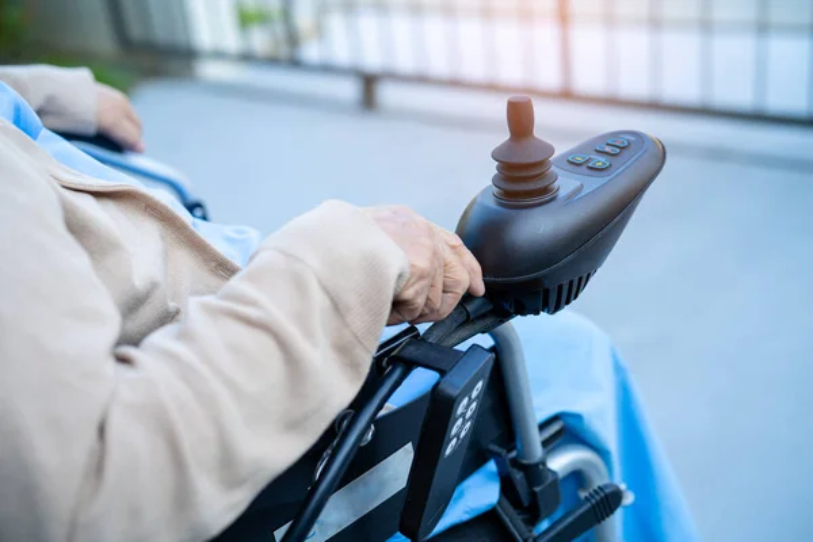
> How far does the camera sit from pixel (44, 419)?
About 0.60 meters.
> the camera and the brown rubber joystick knob seen at (523, 159) more than 1 meter apart?
No.
> Report the depth value at the secondary control panel seen at (602, 155).
About 0.80 meters.
> Given pixel (21, 403) and the wheelchair controller seen at (554, 210), return the one farther from the camera.
The wheelchair controller seen at (554, 210).
> How much distance separates the camera from pixel (470, 319)?
About 0.75 meters.
> For the log: distance between the brown rubber joystick knob seen at (523, 159) and the wheelchair controller seen at (554, 210)?
About 0.04 meters.
> What's the depth to pixel (483, 309)?
About 0.75 meters.
